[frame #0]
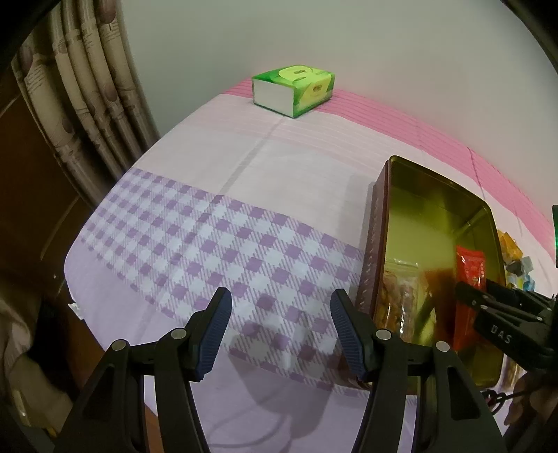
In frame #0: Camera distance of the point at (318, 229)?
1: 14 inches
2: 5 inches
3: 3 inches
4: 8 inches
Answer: 4
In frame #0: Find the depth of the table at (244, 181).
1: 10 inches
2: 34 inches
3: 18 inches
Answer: 1
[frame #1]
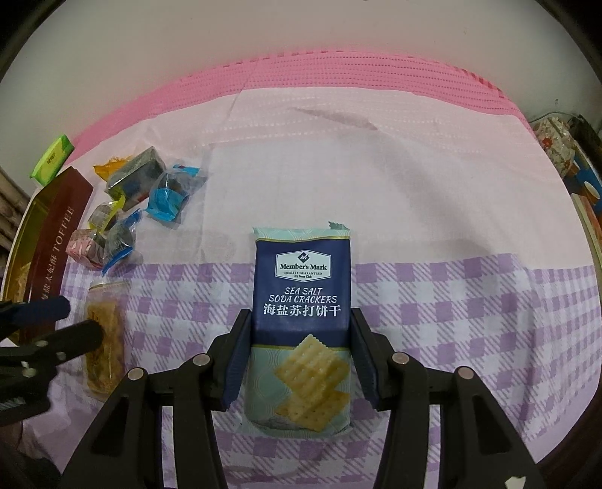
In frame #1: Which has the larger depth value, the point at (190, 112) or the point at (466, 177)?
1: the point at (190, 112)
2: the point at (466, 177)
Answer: 1
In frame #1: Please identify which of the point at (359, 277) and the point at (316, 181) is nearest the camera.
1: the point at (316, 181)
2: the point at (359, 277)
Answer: 2
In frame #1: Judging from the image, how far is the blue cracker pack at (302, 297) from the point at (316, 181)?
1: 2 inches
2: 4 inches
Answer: 2
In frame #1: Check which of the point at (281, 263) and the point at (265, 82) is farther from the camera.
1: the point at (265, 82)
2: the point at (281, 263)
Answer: 1
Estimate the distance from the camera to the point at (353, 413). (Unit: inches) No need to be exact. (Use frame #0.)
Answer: 5 inches
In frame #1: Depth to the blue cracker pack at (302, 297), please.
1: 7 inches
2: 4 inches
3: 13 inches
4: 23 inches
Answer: 2
